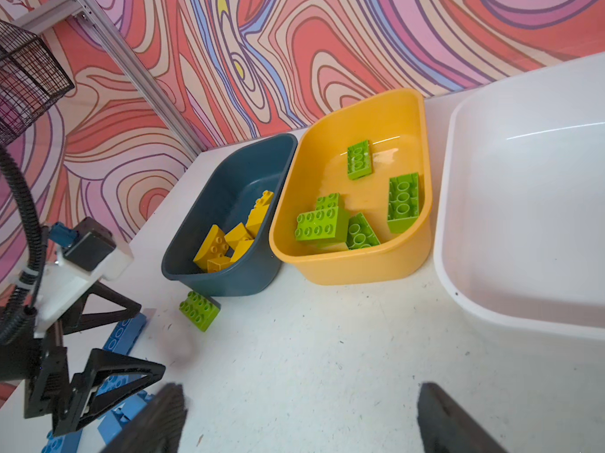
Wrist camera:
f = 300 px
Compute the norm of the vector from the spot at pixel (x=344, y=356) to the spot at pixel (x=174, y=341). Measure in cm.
24 centimeters.
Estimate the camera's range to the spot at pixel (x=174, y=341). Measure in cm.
39 centimeters.
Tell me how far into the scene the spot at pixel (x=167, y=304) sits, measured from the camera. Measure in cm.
45 centimeters.
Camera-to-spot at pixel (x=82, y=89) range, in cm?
64 centimeters.
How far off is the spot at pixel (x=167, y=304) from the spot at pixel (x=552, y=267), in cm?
46 centimeters.
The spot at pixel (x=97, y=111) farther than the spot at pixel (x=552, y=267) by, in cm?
43 centimeters.
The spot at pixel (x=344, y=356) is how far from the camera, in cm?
27 centimeters.
